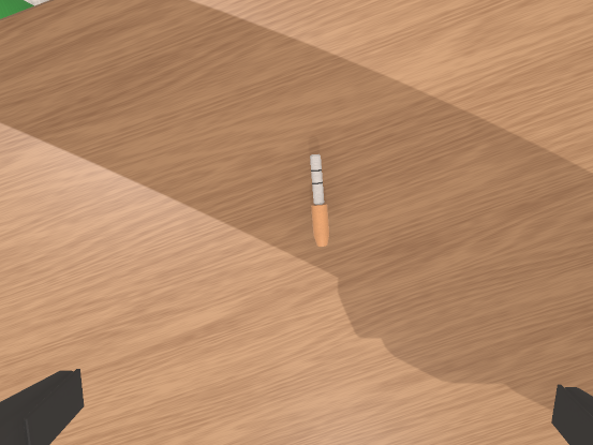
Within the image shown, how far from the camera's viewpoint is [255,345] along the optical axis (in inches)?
10.24

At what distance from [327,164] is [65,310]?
192 millimetres

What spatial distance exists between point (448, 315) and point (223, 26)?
22.5 centimetres

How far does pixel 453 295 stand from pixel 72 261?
24.3 cm

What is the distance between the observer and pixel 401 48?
224 mm

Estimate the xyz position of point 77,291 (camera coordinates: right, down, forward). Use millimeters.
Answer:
(-139, 44, 257)

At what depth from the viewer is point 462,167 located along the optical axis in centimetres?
23.5

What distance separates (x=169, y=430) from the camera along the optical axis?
0.896ft

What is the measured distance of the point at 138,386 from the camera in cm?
26.8

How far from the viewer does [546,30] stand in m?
0.22

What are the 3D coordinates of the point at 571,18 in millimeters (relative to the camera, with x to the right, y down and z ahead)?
(159, -118, 218)

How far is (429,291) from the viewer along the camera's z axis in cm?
25.0

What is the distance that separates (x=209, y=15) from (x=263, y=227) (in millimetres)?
126

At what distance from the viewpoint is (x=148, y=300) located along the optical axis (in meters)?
0.26

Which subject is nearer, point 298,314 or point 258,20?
point 258,20
